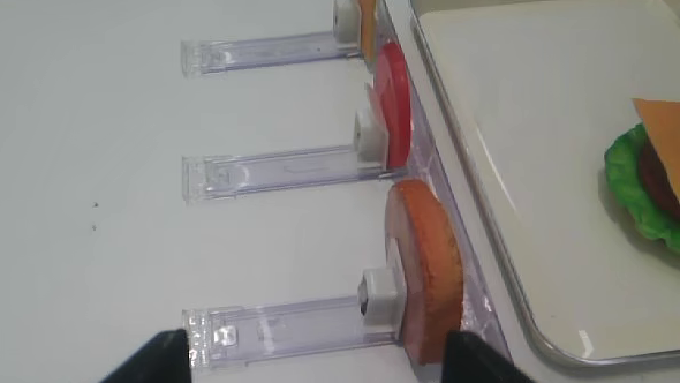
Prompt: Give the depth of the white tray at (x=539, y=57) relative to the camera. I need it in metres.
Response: Around 0.47m.

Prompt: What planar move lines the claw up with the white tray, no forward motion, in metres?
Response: 0.19m right and 0.02m up in the gripper's own frame.

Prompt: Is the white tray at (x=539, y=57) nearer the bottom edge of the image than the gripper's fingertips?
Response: No.

